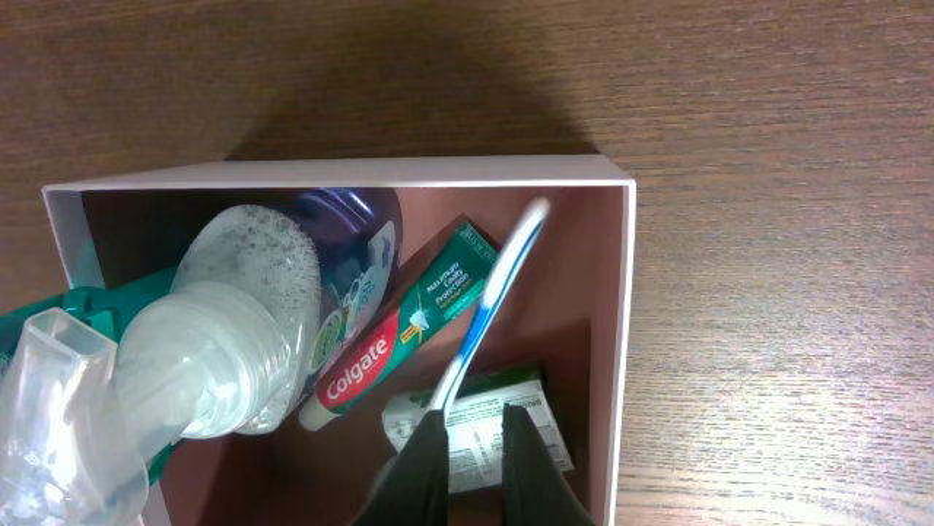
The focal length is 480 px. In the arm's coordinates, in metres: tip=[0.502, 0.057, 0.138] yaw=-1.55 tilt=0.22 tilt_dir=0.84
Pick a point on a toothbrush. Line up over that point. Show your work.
Toothbrush: at (523, 235)
Going straight down, the gripper lands at: (512, 257)
Offset right in the picture: about 0.005 m
Offset up in the picture: about 0.010 m
Picture right, in the arm's axes = (cos(yaw), sin(yaw)) = (cos(-1.55), sin(-1.55)) = (0.021, -1.000)
Picture up, in the arm's axes = (-sin(yaw), cos(yaw)) = (1.000, 0.021)
Move = offset right * picture right + offset up * picture up = 0.005 * (0.021, -1.000) + 0.010 * (1.000, 0.021) = (0.010, -0.005) m
Goal = tip + move = (0.502, 0.057) + (0.010, -0.005) = (0.512, 0.052) m
Length of the move = sqrt(0.010^2 + (-0.005)^2) = 0.011 m
Lined up already (within 0.02 m)? 0.011 < 0.02, so yes
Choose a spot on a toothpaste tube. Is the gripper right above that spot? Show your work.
Toothpaste tube: at (442, 294)
Going straight down, the gripper lands at: (512, 257)
Offset right in the picture: about -0.031 m
Offset up in the picture: about -0.018 m
Picture right, in the arm's axes = (cos(yaw), sin(yaw)) = (cos(-1.55), sin(-1.55)) = (0.021, -1.000)
Picture up, in the arm's axes = (-sin(yaw), cos(yaw)) = (1.000, 0.021)
Move = offset right * picture right + offset up * picture up = -0.031 * (0.021, -1.000) + (-0.018) * (1.000, 0.021) = (-0.019, 0.031) m
Goal = tip + move = (0.502, 0.057) + (-0.019, 0.031) = (0.483, 0.088) m
Length of the move = sqrt((-0.019)^2 + 0.031^2) = 0.036 m
Lined up (within 0.02 m)? 0.036 >= 0.02, so no
